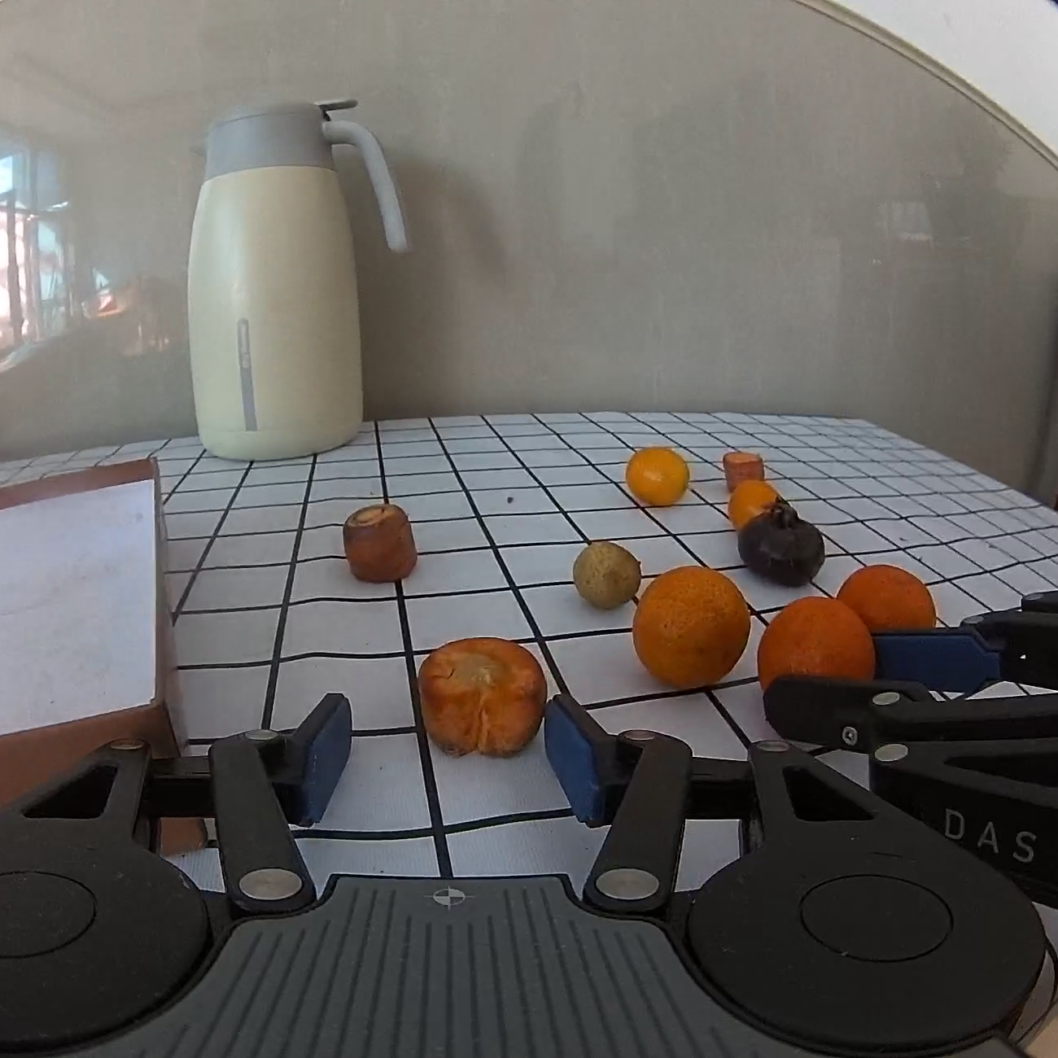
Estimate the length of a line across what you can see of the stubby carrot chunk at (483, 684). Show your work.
Actual size ≈ 3.3 cm
Edges: (483, 637), (483, 754)
Size in pixels = 754 - 637 = 117 px
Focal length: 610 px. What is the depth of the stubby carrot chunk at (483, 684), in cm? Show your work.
Depth = focal length × actual size / size in pixels = 610 × 3.3 / 117 = 17.2 cm
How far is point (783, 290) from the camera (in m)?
0.551
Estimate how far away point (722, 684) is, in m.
0.186
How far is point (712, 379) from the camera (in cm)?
58.5
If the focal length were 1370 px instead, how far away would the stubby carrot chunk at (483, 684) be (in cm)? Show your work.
Depth = focal length × actual size / size in pixels = 1370 × 3.3 / 117 = 38.6 cm
